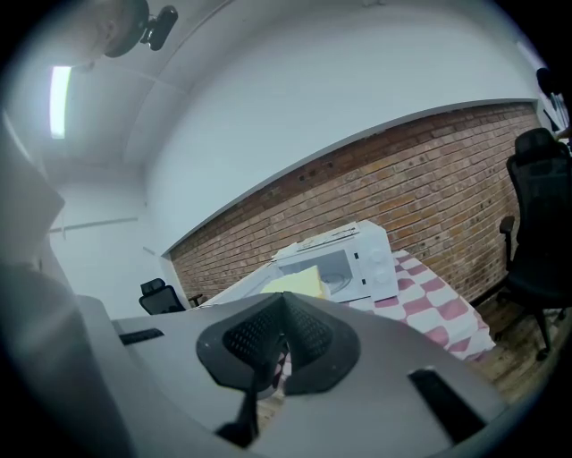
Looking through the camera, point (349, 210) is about 75.6 centimetres away.
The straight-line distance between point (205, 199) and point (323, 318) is 120.0 centimetres.
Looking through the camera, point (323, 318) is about 6.8 centimetres away.
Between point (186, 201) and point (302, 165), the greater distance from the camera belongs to point (186, 201).
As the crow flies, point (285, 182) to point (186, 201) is 99.1 centimetres.
